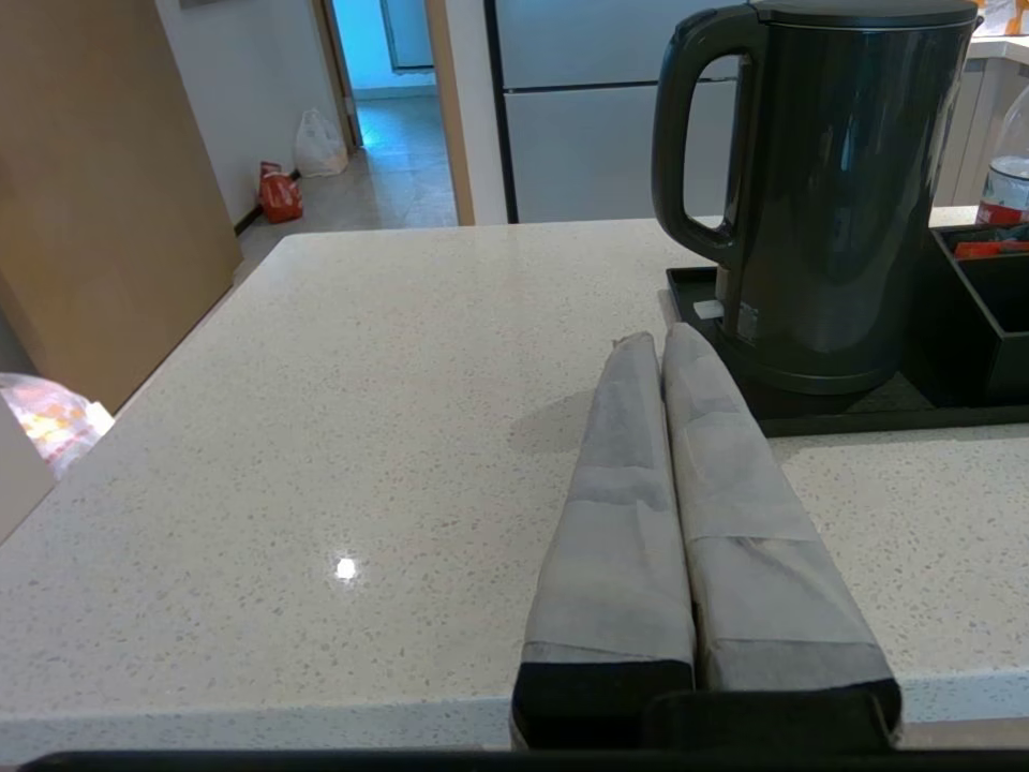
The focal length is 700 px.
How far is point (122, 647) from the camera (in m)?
0.351
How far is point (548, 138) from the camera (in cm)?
190.5
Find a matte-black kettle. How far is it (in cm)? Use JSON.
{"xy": [848, 78], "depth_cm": 39.2}
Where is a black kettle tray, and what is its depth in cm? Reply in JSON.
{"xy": [910, 403], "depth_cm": 49.8}
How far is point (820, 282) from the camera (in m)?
0.464
